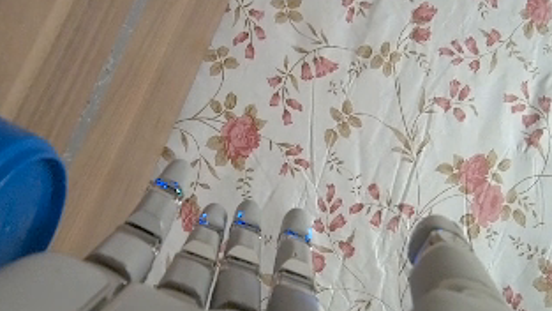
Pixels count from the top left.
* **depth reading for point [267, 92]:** 23.2 in
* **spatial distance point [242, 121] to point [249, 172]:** 2.7 in
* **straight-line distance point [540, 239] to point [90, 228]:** 25.0 in
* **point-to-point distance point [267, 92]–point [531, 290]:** 19.1 in
